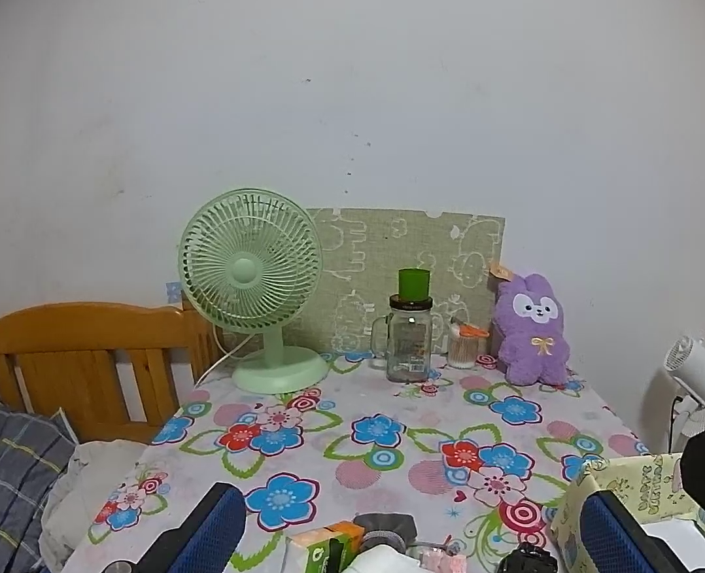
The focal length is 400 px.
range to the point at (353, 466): 44.8 cm
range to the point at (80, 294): 82.9 cm
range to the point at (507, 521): 33.7 cm
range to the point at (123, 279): 81.7 cm
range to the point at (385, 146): 73.9 cm
